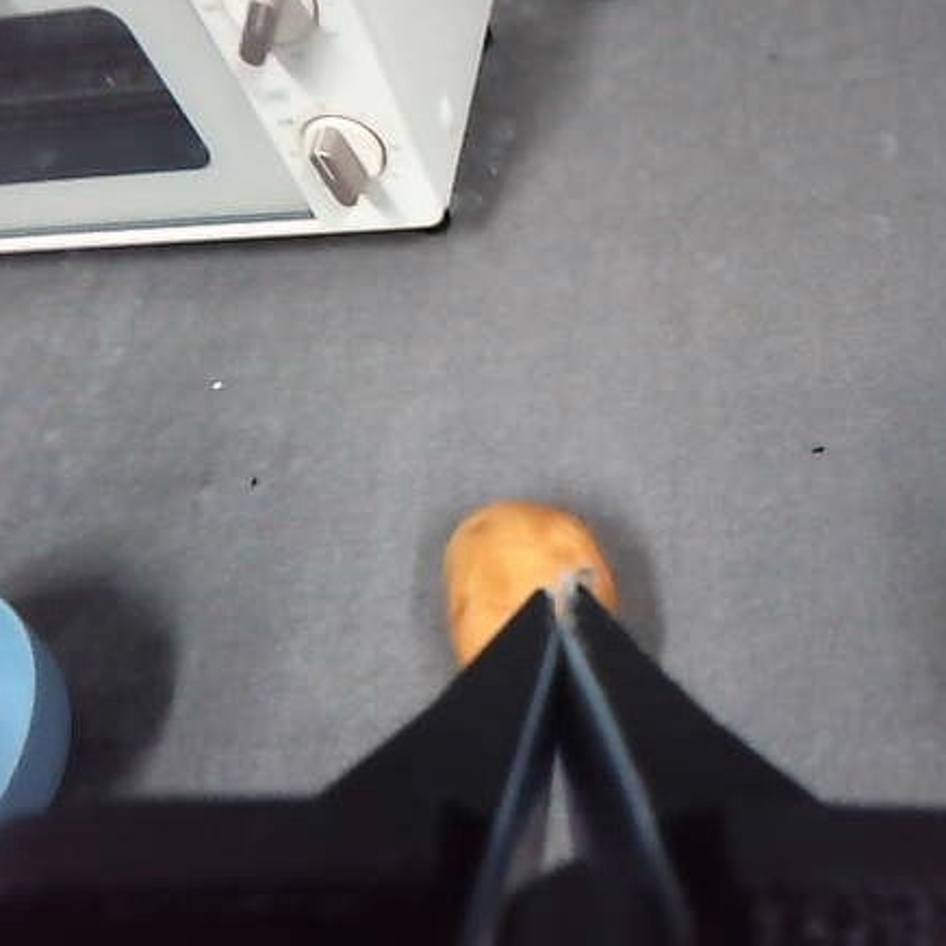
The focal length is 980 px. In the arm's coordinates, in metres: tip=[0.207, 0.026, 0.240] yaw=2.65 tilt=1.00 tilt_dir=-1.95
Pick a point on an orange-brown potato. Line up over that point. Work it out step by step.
Orange-brown potato: pixel (510, 550)
Going straight down, the gripper lands at: (677, 908)
Gap right in the picture ≈ -0.048 m
Gap up in the picture ≈ 0.105 m
Picture right, in the arm's axes = (cos(yaw), sin(yaw)) = (cos(2.65), sin(2.65)) = (-0.882, 0.472)
Picture up, in the arm's axes = (-sin(yaw), cos(yaw)) = (-0.472, -0.882)
Move = gap right × picture right + gap up × picture up = -0.048 × (-0.882, 0.472) + 0.105 × (-0.472, -0.882) = (-0.007, -0.115) m
New position = tip + move = (0.207, 0.026) + (-0.007, -0.115) = (0.200, -0.089) m
Distance to move = √((-0.007)² + (-0.115)²) = 0.115 m
Lined up to begin with (within 0.02 m)? 0.115 ≥ 0.02, so no
